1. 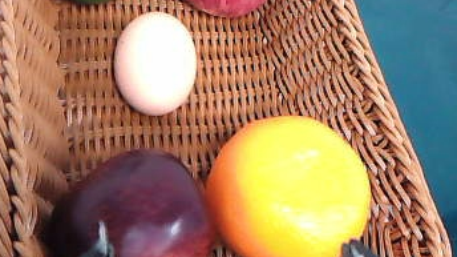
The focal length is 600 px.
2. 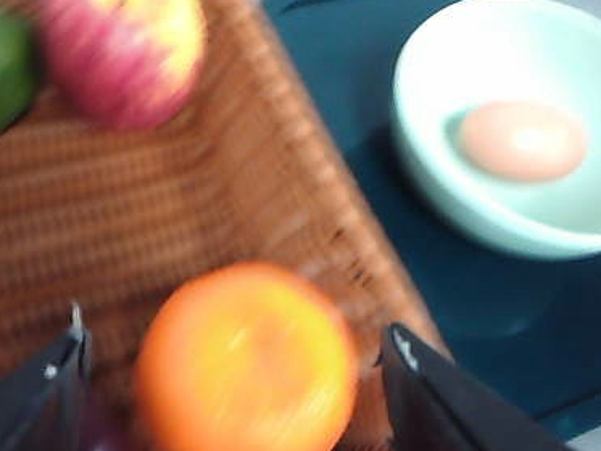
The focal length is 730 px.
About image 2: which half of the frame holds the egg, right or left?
Right.
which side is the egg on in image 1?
Left.
